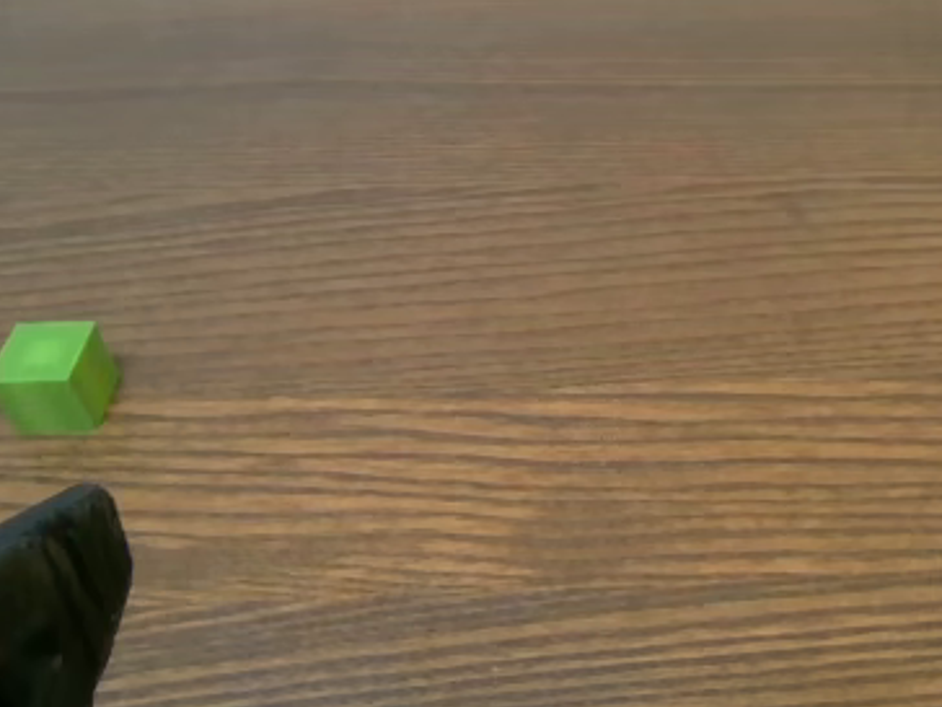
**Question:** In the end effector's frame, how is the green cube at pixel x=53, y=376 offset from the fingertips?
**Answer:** Move the gripper 15.5 cm to the left, 8.0 cm down and 14.4 cm forward.

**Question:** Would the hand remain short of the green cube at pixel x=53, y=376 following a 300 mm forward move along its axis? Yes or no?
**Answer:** no

